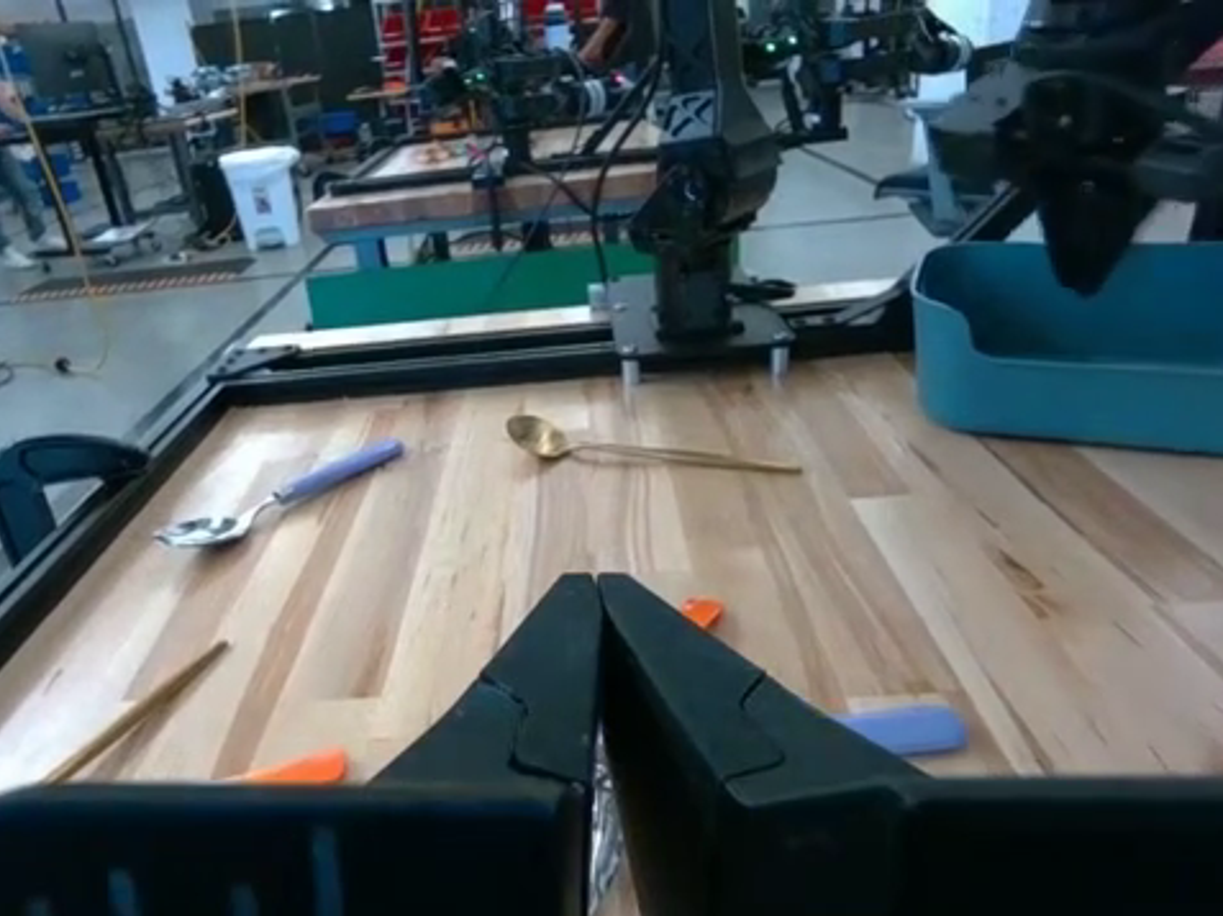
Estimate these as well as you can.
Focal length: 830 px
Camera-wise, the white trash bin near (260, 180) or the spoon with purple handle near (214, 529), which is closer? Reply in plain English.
The spoon with purple handle is in front.
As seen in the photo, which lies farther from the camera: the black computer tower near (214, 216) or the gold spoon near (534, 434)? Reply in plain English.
My answer is the black computer tower.
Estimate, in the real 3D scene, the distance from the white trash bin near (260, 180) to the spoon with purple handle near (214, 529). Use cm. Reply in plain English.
They're about 506.7 centimetres apart.
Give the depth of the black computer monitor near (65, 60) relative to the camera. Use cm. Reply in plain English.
Around 433.0 centimetres.
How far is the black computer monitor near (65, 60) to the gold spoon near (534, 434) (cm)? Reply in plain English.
498.9 centimetres
